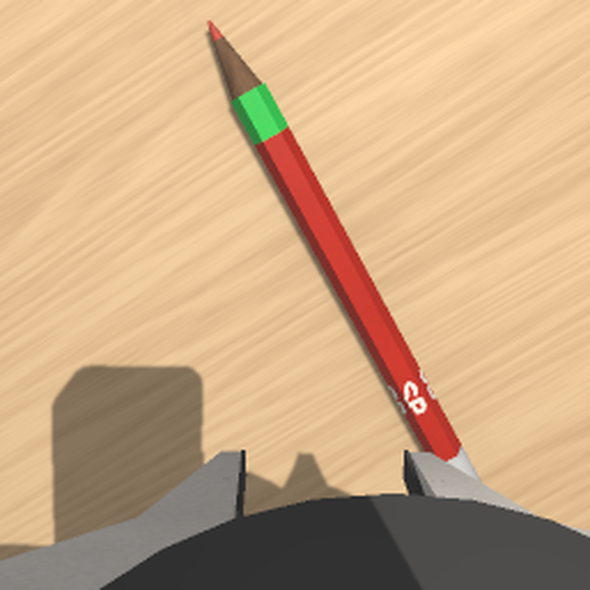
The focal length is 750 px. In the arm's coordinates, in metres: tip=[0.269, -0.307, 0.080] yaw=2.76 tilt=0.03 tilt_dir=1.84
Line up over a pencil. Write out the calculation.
Pencil: at (338, 255)
Going straight down, the gripper lands at: (298, 301)
Gap right in the image ≈ 0.009 m
Gap up in the image ≈ 0.014 m
Image right, in the arm's axes = (cos(yaw), sin(yaw)) = (cos(2.76), sin(2.76)) = (-0.928, 0.372)
Image up, in the arm's axes = (-sin(yaw), cos(yaw)) = (-0.372, -0.928)
Move = gap right × image right + gap up × image up = 0.009 × (-0.928, 0.372) + 0.014 × (-0.372, -0.928) = (-0.014, -0.010) m
Goal = tip + move = (0.269, -0.307) + (-0.014, -0.010) = (0.255, -0.317) m
Distance to move = √((-0.014)² + (-0.010)²) = 0.017 m
Lined up to begin with (within 0.02 m)? 0.017 < 0.02, so yes
